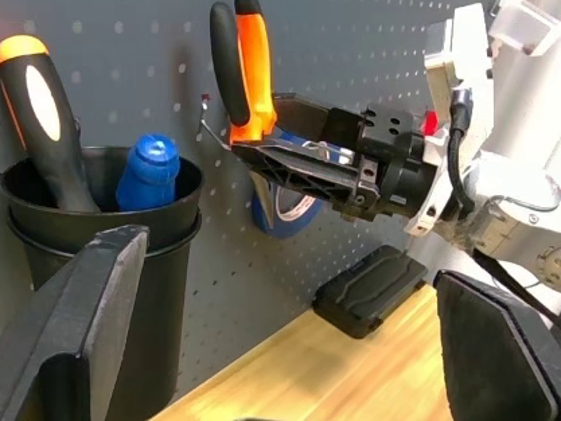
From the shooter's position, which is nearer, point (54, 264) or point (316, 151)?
point (54, 264)

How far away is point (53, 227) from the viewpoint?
226 millimetres

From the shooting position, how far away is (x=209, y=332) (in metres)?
0.48

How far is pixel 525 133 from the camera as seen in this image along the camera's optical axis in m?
0.93

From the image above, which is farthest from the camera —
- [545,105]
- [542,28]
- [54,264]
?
[545,105]

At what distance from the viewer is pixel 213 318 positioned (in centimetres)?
46.9

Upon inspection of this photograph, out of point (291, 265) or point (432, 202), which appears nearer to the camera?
point (432, 202)

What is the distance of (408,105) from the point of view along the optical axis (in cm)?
66.2

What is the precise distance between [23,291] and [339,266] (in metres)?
0.45

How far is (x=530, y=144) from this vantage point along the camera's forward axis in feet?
3.08

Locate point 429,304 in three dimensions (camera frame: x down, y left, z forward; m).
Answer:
(0.130, -0.204, 0.733)

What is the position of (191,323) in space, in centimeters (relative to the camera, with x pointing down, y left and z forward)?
(9.6, 7.6, 44.5)

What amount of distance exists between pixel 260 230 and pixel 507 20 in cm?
45.3

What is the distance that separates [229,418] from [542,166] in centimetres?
72.4

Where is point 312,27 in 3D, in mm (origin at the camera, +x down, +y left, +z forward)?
(-146, -25, 433)

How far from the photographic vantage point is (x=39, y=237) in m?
0.23

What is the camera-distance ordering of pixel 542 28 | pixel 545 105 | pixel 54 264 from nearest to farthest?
pixel 54 264
pixel 542 28
pixel 545 105

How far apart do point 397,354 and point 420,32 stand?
1.227ft

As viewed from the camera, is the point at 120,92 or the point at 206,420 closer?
the point at 120,92

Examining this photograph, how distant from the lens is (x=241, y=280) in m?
0.48

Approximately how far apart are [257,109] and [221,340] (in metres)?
0.24

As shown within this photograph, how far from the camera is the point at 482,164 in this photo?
0.39 m

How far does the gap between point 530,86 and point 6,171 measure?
2.894ft
